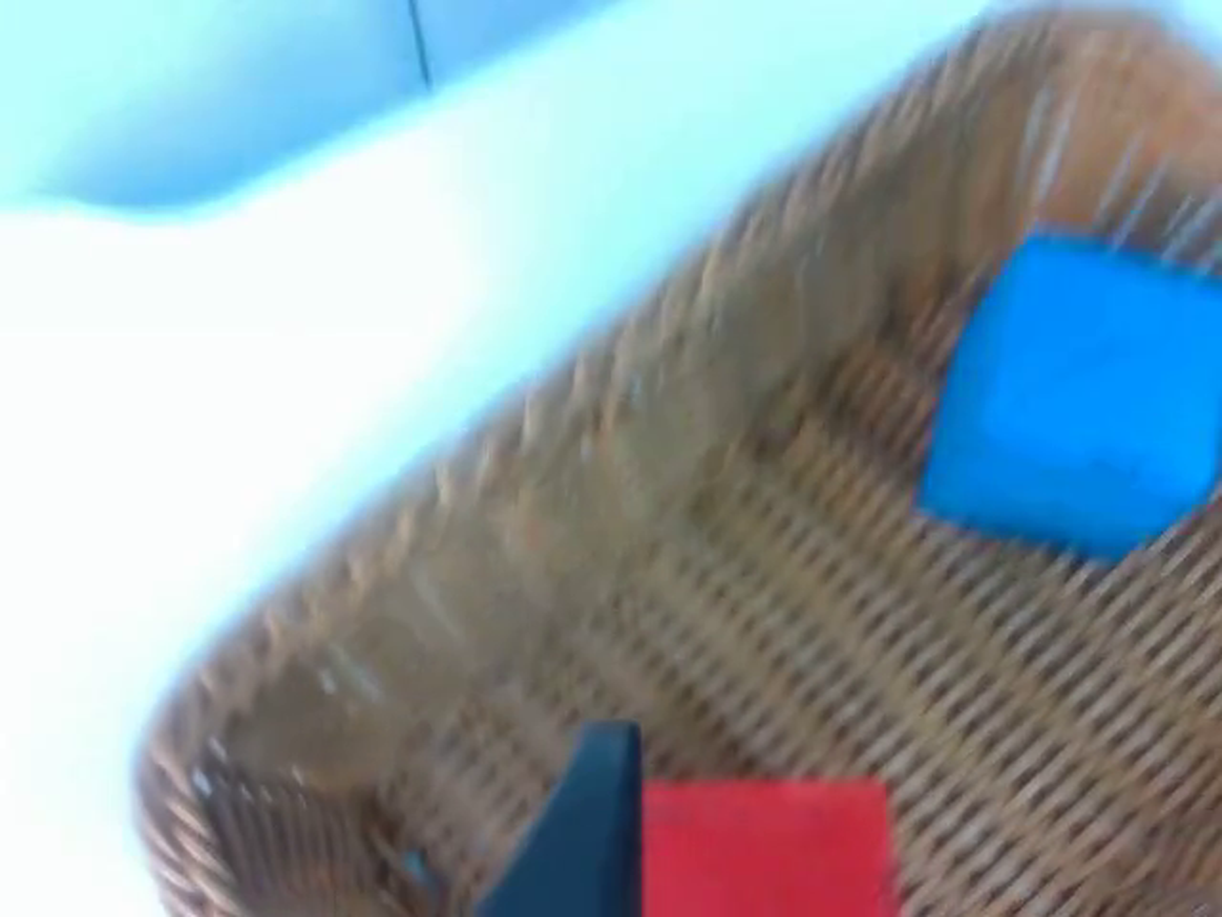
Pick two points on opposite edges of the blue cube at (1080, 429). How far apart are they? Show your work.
Real span ≈ 6.7 cm
Opposite edges: (1053, 541), (1124, 257)
Apparent span = √((1124 − 1053)² + (541 − 257)²) = 293 px
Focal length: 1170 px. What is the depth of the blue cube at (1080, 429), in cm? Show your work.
Depth = focal length × real span / apparent span = 1170 × 6.7 / 293 = 26.8 cm
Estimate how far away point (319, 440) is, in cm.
30.9
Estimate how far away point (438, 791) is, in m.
0.272
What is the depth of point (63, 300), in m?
0.321
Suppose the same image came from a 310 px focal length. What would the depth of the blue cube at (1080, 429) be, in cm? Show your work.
Depth = focal length × real span / apparent span = 310 × 6.7 / 293 = 7.1 cm
